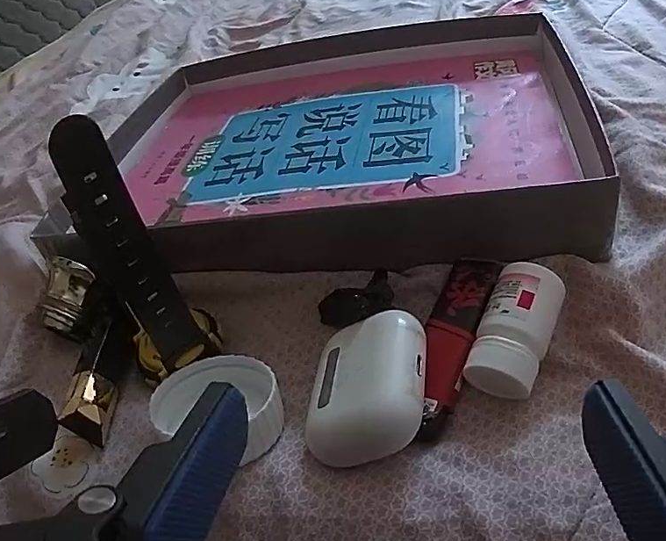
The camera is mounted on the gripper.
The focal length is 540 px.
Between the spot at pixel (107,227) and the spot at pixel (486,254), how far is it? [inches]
5.9
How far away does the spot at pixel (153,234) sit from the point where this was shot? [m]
0.247
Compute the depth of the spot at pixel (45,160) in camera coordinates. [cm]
42.6
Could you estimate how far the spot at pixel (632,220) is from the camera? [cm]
21.8
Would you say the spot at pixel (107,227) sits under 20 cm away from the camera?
yes
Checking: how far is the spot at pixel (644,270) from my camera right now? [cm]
18.4
